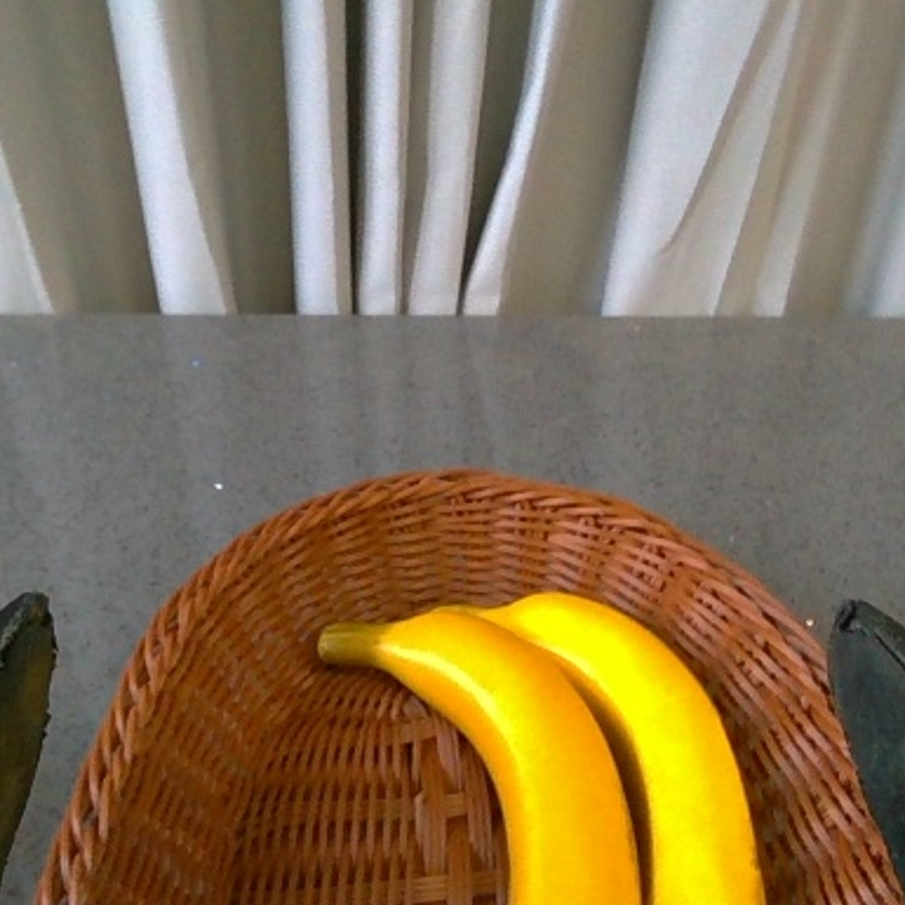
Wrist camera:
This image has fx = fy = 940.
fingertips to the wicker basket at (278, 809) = 25.5 cm
